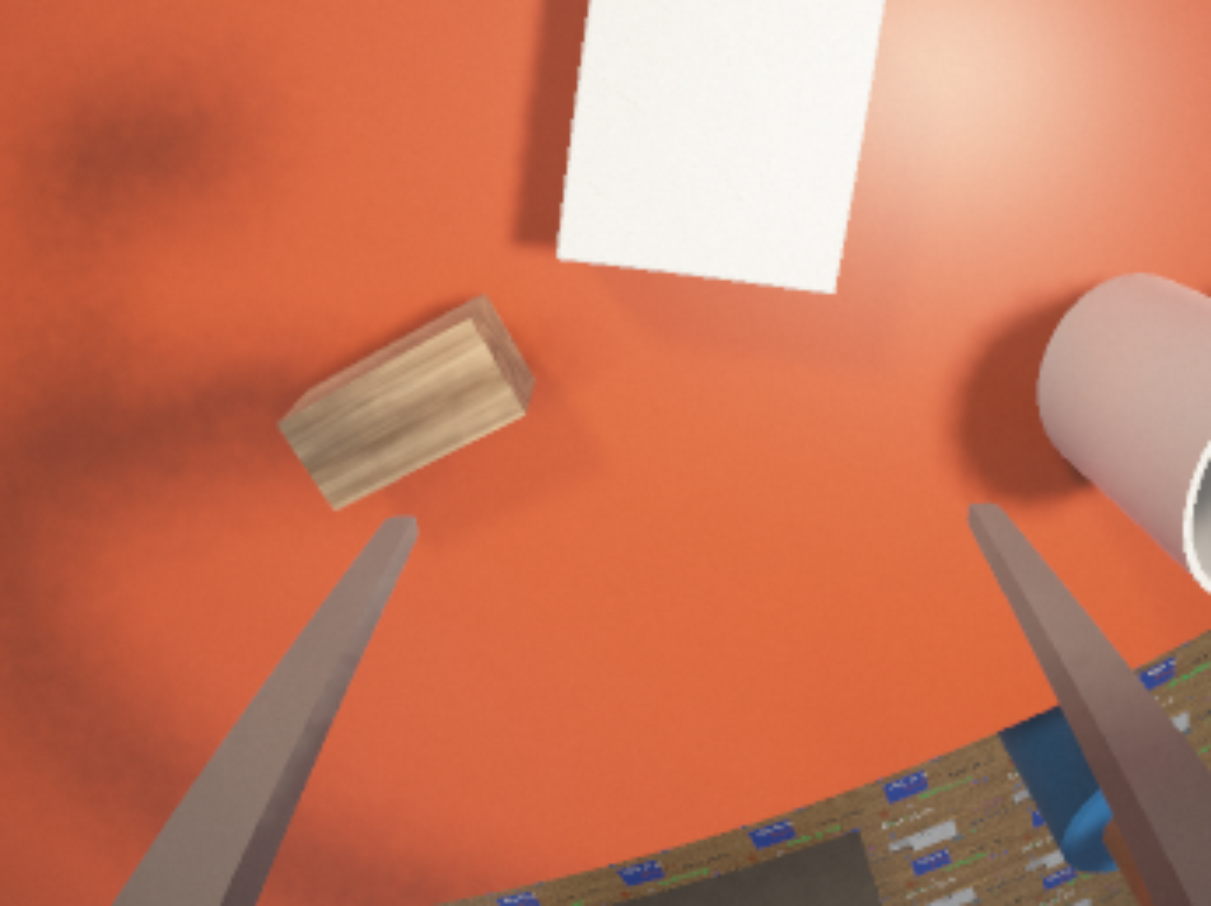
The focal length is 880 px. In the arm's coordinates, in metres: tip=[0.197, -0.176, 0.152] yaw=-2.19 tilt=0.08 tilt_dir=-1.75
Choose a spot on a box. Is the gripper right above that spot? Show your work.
Box: at (719, 117)
Where the gripper would land: (652, 297)
Offset right in the image ≈ 0.018 m
Offset up in the image ≈ 0.061 m
Image right, in the arm's axes = (cos(yaw), sin(yaw)) = (cos(-2.19), sin(-2.19)) = (-0.580, -0.814)
Image up, in the arm's axes = (-sin(yaw), cos(yaw)) = (0.814, -0.580)
Move = offset right × image right + offset up × image up = 0.018 × (-0.580, -0.814) + 0.061 × (0.814, -0.580) = (0.039, -0.050) m
Target = tip + move = (0.197, -0.176) + (0.039, -0.050) = (0.236, -0.226) m
Distance to move = √(0.039² + (-0.050)²) = 0.063 m
Lined up (within 0.02 m)? 0.063 ≥ 0.02, so no
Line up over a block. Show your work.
Block: at (411, 404)
Where the gripper would land: (652, 297)
Offset right in the image ≈ -0.077 m
Offset up in the image ≈ -0.021 m
Image right, in the arm's axes = (cos(yaw), sin(yaw)) = (cos(-2.19), sin(-2.19)) = (-0.580, -0.814)
Image up, in the arm's axes = (-sin(yaw), cos(yaw)) = (0.814, -0.580)
Move = offset right × image right + offset up × image up = -0.077 × (-0.580, -0.814) + (-0.021) × (0.814, -0.580) = (0.028, 0.075) m
Target = tip + move = (0.197, -0.176) + (0.028, 0.075) = (0.225, -0.101) m
Distance to move = √(0.028² + 0.075²) = 0.080 m
Lined up already (within 0.02 m)? 0.080 ≥ 0.02, so no
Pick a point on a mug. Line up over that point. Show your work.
Mug: at (1167, 404)
Where the gripper would land: (652, 297)
Offset right in the image ≈ 0.147 m
Offset up in the image ≈ -0.017 m
Image right, in the arm's axes = (cos(yaw), sin(yaw)) = (cos(-2.19), sin(-2.19)) = (-0.580, -0.814)
Image up, in the arm's axes = (-sin(yaw), cos(yaw)) = (0.814, -0.580)
Move = offset right × image right + offset up × image up = 0.147 × (-0.580, -0.814) + (-0.017) × (0.814, -0.580) = (-0.099, -0.110) m
Target = tip + move = (0.197, -0.176) + (-0.099, -0.110) = (0.098, -0.286) m
Distance to move = √((-0.099)² + (-0.110)²) = 0.148 m
Lined up already (within 0.02 m)? 0.148 ≥ 0.02, so no
